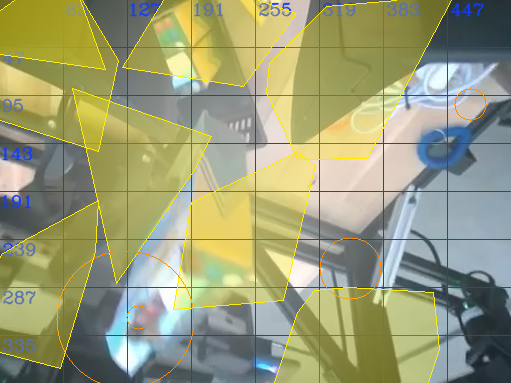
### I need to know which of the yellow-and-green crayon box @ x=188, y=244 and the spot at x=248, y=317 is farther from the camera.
the spot at x=248, y=317

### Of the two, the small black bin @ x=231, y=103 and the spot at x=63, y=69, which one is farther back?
the small black bin @ x=231, y=103

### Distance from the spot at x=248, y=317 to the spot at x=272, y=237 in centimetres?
25 centimeters

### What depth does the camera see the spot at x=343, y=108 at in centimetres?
8 centimeters

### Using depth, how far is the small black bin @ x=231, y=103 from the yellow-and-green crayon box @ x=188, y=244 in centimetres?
28 centimeters

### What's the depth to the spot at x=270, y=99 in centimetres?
37 centimeters

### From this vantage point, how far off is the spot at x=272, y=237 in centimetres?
49 centimeters

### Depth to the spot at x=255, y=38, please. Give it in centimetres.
32 centimeters

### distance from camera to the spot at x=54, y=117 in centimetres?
38 centimeters

